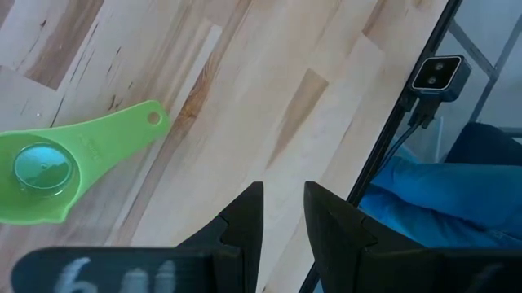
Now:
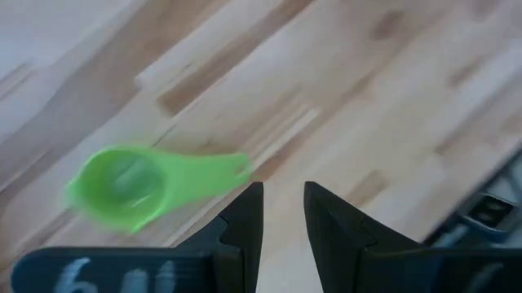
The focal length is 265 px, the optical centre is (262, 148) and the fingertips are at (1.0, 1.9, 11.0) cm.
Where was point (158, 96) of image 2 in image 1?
[25, 72]
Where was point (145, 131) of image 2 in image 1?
[32, 113]
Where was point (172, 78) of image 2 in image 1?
[33, 44]
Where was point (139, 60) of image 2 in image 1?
out of view
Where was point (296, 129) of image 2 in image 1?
[208, 50]
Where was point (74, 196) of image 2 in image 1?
out of view
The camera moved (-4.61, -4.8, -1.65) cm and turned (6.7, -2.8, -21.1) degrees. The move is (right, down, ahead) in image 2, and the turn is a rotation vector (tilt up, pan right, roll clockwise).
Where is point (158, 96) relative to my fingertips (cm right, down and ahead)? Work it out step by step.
Match in image 1: (25, 72)
Lens distortion: small
With the camera's turn undone = (25, 72) rotated by (-6.7, 2.8, 21.1) degrees = (90, 35)
Disparity in x = 90 − 158 = -68 px
Pixels from centre = 90 − 262 = -172 px
Depth = (focal length × move right − pixels from centre × move ahead) ÷ disparity = (265 × (-4.61) − (-172) × (-1.65)) ÷ (-68) = (-1221.65 − 283.8) ÷ (-68) = -1505.45 ÷ (-68) = 22.1 cm
Right of the camera = (x − centre x) × depth ÷ focal length = (158 − 262) × 22.1 ÷ 265 = -8.7 cm
Down from the camera = (y − centre y) × depth ÷ focal length = (96 − 148) × 22.1 ÷ 265 = -4.3 cm
Offset = (right, down, depth) − fingertips = (-8.7, -4.3, 22.1) − (1.0, 1.9, 11.0) = (-9.7, -6.2, 11.1) cm
Between the fingers? no
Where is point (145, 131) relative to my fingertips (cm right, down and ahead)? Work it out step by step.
Match in image 1: (32, 113)
Lens distortion: small
With the camera's turn undone = (32, 113) rotated by (-6.7, 2.8, 21.1) degrees = (79, 71)
Disparity in x = 79 − 145 = -66 px
Pixels from centre = 79 − 262 = -183 px
Depth = (focal length × move right − pixels from centre × move ahead) ÷ disparity = (265 × (-4.61) − (-183) × (-1.65)) ÷ (-66) = (-1221.65 − 301.95) ÷ (-66) = -1523.6 ÷ (-66) = 23.1 cm
Right of the camera = (x − centre x) × depth ÷ focal length = (145 − 262) × 23.1 ÷ 265 = -10.2 cm
Down from the camera = (y − centre y) × depth ÷ focal length = (131 − 148) × 23.1 ÷ 265 = -1.5 cm
Offset = (right, down, depth) − fingertips = (-10.2, -1.5, 23.1) − (1.0, 1.9, 11.0) = (-11.2, -3.4, 12.1) cm
Between the fingers? no
